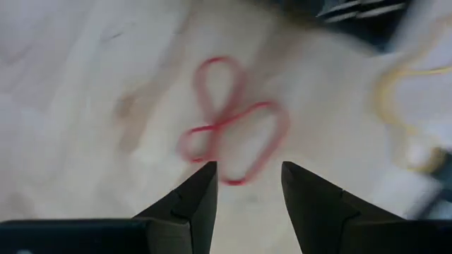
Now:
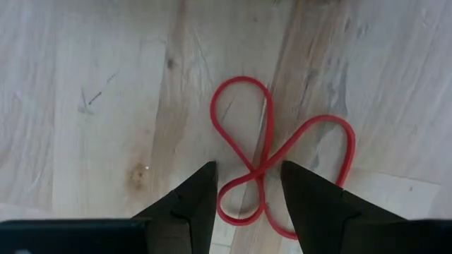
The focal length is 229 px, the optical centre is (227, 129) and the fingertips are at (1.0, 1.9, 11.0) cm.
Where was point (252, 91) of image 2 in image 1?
[228, 70]
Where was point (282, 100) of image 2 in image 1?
[246, 83]
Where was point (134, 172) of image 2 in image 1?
[125, 102]
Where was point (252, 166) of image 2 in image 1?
[215, 120]
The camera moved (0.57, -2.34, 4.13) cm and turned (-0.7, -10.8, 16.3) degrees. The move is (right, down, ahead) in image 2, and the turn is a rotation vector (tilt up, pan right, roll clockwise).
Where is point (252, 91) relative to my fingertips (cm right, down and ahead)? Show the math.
In image 1: (228, 70)
Lens distortion: small
With the camera's turn undone = (228, 70) rotated by (0.7, 10.8, -16.3) degrees = (254, 62)
Shift in y = 62 - 91 = -29 px
Pixels from centre = 62 - 129 = -67 px
Depth = (focal length * move down - pixels from centre * move ahead) / shift = (229 * (-2.34) - (-67) * 4.13) / (-29) = (-535.86 - (-276.71)) / (-29) = -259.15 / (-29) = 8.9 cm
Right of the camera = (x - centre x) * depth / focal length = (252 - 227) * 8.9 / 229 = 1.0 cm
Down from the camera = (y - centre y) * depth / focal length = (91 - 129) * 8.9 / 229 = -1.5 cm
From the fingertips = (right, down, depth) - fingertips = (1.0, -1.5, 8.9) - (1.0, 1.9, 11.0) = (0.0, -3.4, -2.1) cm
Between the fingers? no
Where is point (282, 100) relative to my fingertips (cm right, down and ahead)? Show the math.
In image 1: (246, 83)
Lens distortion: small
With the camera's turn undone = (246, 83) rotated by (0.7, 10.8, -16.3) degrees = (275, 69)
Shift in y = 69 - 100 = -31 px
Pixels from centre = 69 - 129 = -60 px
Depth = (focal length * move down - pixels from centre * move ahead) / shift = (229 * (-2.34) - (-60) * 4.13) / (-31) = (-535.86 - (-247.8)) / (-31) = -288.06 / (-31) = 9.3 cm
Right of the camera = (x - centre x) * depth / focal length = (282 - 227) * 9.3 / 229 = 2.2 cm
Down from the camera = (y - centre y) * depth / focal length = (100 - 129) * 9.3 / 229 = -1.2 cm
From the fingertips = (right, down, depth) - fingertips = (2.2, -1.2, 9.3) - (1.0, 1.9, 11.0) = (1.2, -3.1, -1.7) cm
Between the fingers? no
